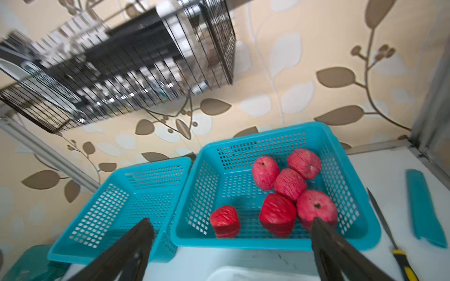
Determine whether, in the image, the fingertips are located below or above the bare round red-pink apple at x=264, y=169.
below
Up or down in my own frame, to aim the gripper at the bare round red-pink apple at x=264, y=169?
down
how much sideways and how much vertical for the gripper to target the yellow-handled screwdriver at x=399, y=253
right 10.8 inches, down 7.1 inches
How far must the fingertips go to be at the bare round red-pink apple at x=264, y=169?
12.1 inches
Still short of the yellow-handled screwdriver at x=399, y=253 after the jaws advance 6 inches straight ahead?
no
